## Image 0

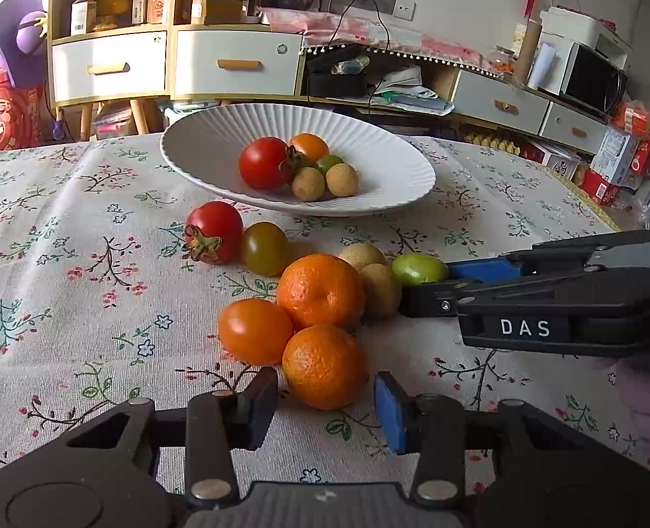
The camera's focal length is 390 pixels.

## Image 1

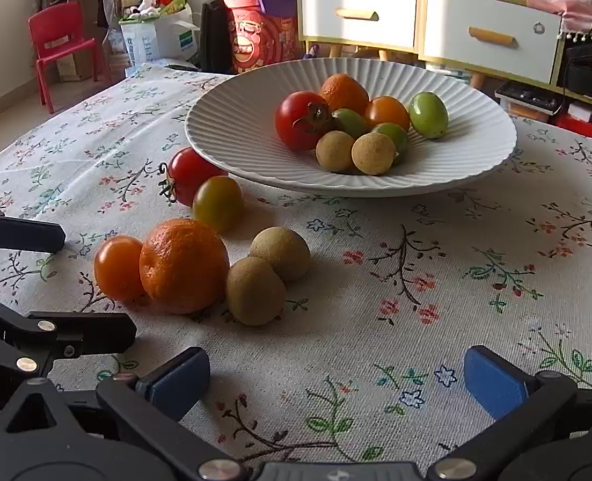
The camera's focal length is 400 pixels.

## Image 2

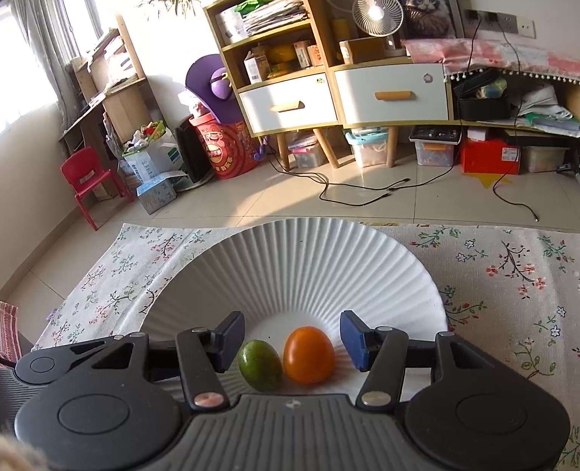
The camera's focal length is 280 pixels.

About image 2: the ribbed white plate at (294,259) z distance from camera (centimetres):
22.2
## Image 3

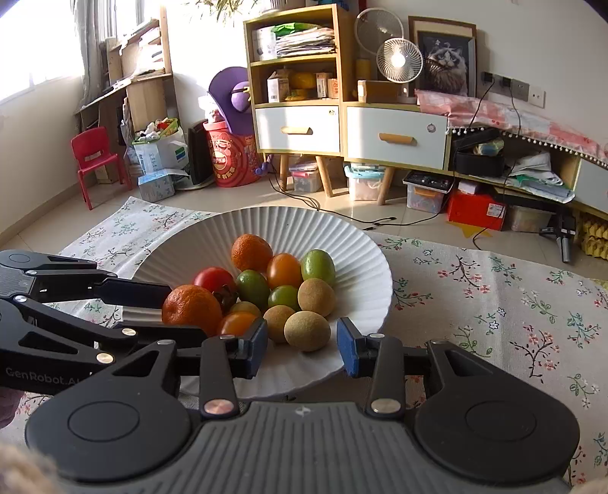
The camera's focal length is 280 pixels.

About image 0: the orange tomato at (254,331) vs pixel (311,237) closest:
orange tomato at (254,331)
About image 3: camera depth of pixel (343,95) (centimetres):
87.3
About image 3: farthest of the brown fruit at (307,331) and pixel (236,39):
pixel (236,39)
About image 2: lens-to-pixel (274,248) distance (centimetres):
23.1
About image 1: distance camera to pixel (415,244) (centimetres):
19.0
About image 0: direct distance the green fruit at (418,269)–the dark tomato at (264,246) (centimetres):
8.4
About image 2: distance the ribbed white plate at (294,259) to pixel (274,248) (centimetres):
2.0
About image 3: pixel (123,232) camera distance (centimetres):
37.0
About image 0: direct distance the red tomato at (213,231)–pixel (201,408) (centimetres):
12.7
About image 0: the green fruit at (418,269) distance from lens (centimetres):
20.3
